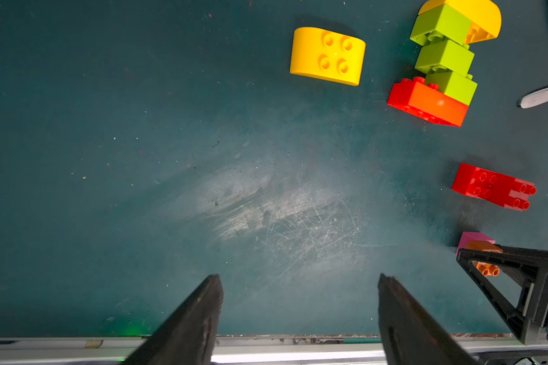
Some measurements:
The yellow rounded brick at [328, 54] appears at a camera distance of 176 millimeters.
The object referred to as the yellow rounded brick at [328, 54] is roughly 59 millimeters long.
